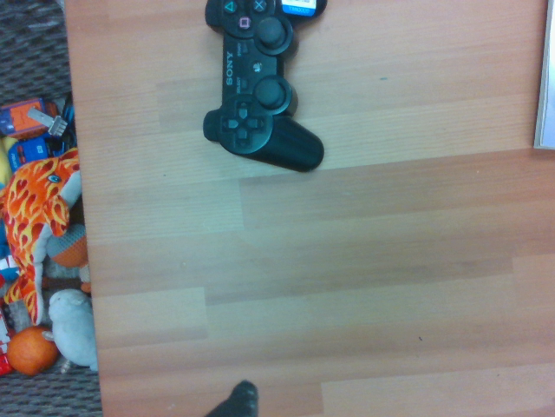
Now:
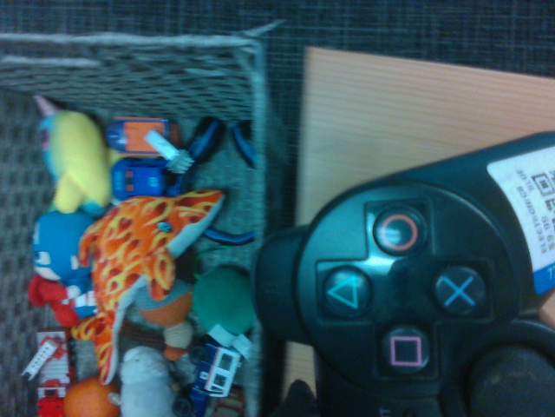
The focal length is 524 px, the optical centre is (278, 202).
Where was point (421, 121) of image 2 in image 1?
out of view
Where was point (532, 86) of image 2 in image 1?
out of view
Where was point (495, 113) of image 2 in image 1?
out of view
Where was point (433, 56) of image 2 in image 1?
out of view
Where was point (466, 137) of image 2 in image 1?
out of view
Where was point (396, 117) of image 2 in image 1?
out of view
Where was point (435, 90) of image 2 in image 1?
out of view
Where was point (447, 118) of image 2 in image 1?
out of view
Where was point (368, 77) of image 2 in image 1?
out of view
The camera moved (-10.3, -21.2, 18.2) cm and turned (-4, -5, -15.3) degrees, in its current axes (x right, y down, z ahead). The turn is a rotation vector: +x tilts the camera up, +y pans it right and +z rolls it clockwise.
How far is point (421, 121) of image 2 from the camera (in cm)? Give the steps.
In image 1: out of view, so can't triangulate
Depth: about 25.4 cm
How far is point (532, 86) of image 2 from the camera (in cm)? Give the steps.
In image 1: out of view, so can't triangulate
Depth: about 24.6 cm
